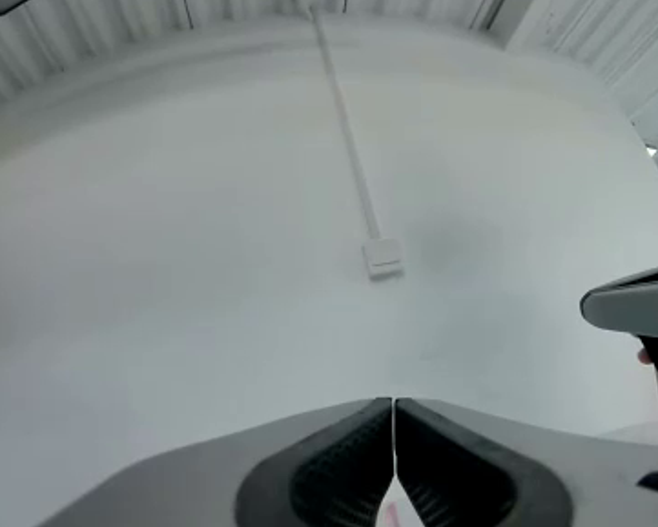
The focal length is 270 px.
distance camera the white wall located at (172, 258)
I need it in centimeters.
Around 67.1 centimeters

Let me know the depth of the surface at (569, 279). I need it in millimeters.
Around 663 millimeters

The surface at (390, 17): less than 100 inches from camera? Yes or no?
Yes

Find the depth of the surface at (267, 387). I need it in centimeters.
Around 58.4 centimeters

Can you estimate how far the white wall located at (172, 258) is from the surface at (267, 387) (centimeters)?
Around 38.9 centimeters

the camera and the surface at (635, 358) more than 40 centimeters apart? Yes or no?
Yes

